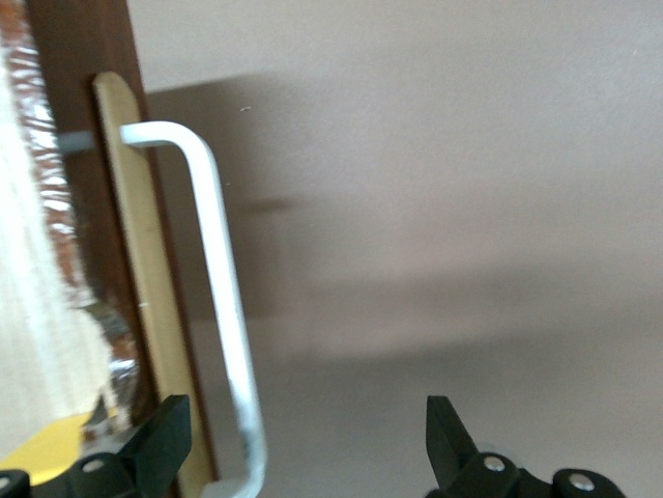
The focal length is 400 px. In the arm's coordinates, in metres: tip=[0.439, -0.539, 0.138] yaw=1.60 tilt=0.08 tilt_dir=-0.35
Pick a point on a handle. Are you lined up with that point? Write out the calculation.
Handle: at (152, 134)
Spot straight below the gripper: (327, 303)
Offset right in the picture ≈ -0.059 m
Offset up in the picture ≈ 0.109 m
Picture right, in the arm's axes = (cos(yaw), sin(yaw)) = (cos(1.60), sin(1.60)) = (-0.029, 1.000)
Picture up, in the arm's axes = (-sin(yaw), cos(yaw)) = (-1.000, -0.029)
Move = offset right × picture right + offset up × picture up = -0.059 × (-0.029, 1.000) + 0.109 × (-1.000, -0.029) = (-0.107, -0.062) m
Goal = tip + move = (0.439, -0.539) + (-0.107, -0.062) = (0.332, -0.601) m
Length of the move = √((-0.107)² + (-0.062)²) = 0.124 m
Lined up (within 0.02 m)? 0.124 ≥ 0.02, so no
